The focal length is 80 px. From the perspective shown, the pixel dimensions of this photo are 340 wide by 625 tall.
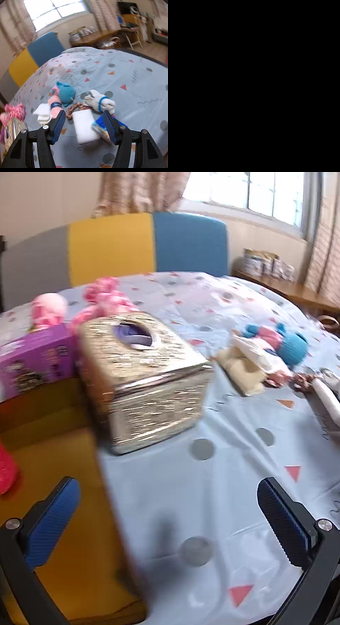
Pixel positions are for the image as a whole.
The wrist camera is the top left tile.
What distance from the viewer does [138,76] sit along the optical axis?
25.1 cm

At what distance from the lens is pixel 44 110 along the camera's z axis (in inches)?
10.17

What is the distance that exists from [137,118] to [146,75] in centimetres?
17.4

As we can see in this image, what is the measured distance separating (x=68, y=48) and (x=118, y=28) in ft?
3.108

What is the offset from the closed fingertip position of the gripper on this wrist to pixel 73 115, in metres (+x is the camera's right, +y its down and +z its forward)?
(-0.032, 0.045, 0.092)

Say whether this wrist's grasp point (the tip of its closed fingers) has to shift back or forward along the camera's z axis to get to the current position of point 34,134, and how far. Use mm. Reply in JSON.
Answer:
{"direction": "back", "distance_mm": 68}

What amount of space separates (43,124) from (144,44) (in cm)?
218.6

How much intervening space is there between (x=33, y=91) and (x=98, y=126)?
551 millimetres

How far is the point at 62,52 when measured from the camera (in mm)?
803

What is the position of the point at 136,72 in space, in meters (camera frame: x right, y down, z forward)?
(0.213, -0.050, 0.266)

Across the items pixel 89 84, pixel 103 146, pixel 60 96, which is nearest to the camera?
pixel 103 146

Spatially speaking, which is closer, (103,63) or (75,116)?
(75,116)

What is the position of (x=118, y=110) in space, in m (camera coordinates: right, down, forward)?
(0.100, 0.075, 0.203)

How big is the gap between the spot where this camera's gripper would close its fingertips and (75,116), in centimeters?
9.9

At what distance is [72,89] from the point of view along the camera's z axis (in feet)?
0.923

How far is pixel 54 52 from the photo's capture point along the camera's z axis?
835mm

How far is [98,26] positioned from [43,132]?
1626 millimetres

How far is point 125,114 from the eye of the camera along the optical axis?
0.608 feet

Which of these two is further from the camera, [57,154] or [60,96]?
[60,96]

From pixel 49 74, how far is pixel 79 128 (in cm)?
42.6

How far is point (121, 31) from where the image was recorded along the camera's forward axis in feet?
3.696

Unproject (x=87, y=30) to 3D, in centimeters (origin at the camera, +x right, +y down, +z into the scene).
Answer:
(5.5, -87.7, 108.4)

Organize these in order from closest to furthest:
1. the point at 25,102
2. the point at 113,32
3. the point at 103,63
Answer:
the point at 103,63, the point at 25,102, the point at 113,32

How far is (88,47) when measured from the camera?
0.622 metres

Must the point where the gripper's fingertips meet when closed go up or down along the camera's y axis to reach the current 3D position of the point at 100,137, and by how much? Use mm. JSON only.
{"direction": "down", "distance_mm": 85}

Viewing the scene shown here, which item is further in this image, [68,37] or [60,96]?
[68,37]

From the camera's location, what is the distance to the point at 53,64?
55.5cm
